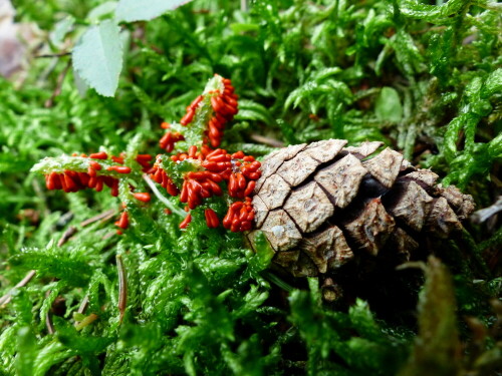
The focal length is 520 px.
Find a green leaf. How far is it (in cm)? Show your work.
Position in the image: (99, 57)
Edge pixels: (99, 93), (101, 22)
Size in the image = sqrt((101 - 99)^2 + (93 - 22)^2) = 71 px
Physical size: about 1.6 cm
Distance = focal length * physical size / size in the image = 520 * 1.6 / 71 = 11.7 cm
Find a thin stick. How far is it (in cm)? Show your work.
Position in the image: (121, 286)
Edge pixels: (120, 255), (120, 323)
Size in the image = 323 - 255 = 68 px
Physical size: about 1.3 cm
Distance = focal length * physical size / size in the image = 520 * 1.3 / 68 = 9.9 cm
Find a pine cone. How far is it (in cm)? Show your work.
Position in the image: (348, 206)
Edge pixels: (254, 206), (473, 206)
Size in the image = 473 - 254 = 219 px
Physical size: about 3.7 cm
Distance = focal length * physical size / size in the image = 520 * 3.7 / 219 = 8.8 cm
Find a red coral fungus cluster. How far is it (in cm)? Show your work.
Position in the image: (194, 158)
Edge pixels: (47, 180), (252, 156)
Size in the image = sqrt((252 - 47)^2 + (180 - 156)^2) = 206 px
Physical size: about 4.2 cm
Distance = focal length * physical size / size in the image = 520 * 4.2 / 206 = 10.6 cm
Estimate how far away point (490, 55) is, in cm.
10.7
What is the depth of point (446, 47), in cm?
10.3
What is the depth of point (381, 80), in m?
0.120
